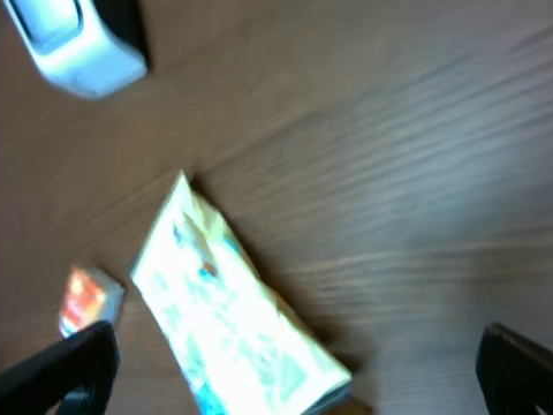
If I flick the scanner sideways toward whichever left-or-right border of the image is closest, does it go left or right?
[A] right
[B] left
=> [B]
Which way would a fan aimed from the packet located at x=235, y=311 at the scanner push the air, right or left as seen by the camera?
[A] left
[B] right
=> [A]
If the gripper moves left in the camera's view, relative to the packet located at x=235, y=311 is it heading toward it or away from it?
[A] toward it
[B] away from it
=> [A]
